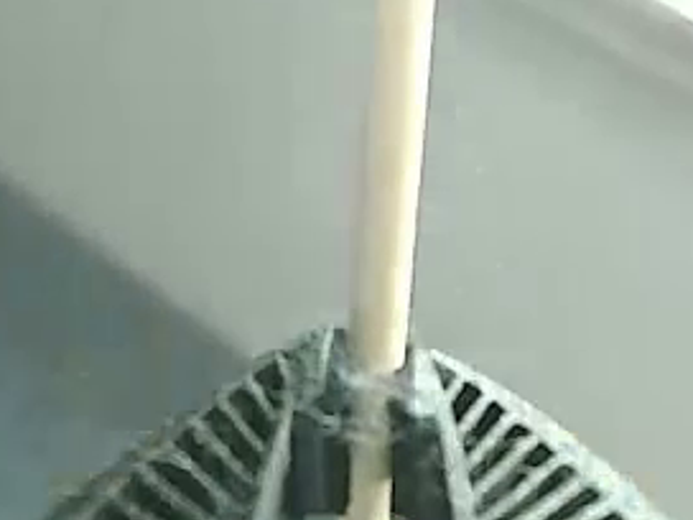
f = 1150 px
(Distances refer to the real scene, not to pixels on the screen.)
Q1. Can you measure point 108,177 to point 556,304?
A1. Roughly 277 mm

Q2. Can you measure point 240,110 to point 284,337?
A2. Roughly 121 mm

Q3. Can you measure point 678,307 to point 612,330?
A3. Roughly 34 mm

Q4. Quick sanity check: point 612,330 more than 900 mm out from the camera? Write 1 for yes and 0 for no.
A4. 0

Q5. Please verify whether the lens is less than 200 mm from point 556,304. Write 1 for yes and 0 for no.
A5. 0

